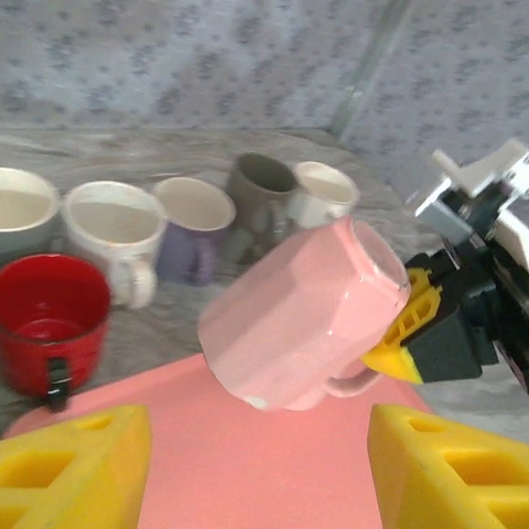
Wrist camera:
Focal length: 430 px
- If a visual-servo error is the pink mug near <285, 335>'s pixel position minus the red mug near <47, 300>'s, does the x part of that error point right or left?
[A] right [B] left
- A
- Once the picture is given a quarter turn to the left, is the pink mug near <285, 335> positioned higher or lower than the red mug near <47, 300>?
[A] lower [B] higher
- B
